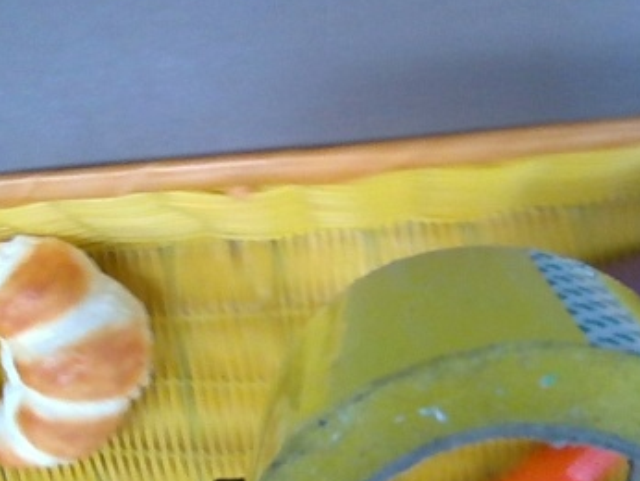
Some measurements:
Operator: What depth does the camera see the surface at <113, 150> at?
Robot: 12.2in
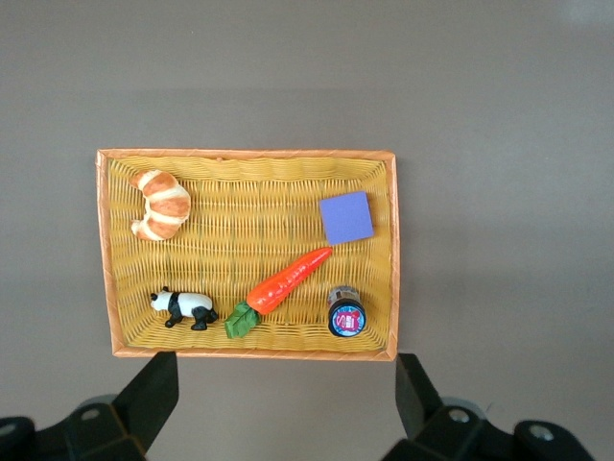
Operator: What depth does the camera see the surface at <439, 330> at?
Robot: 22.5in
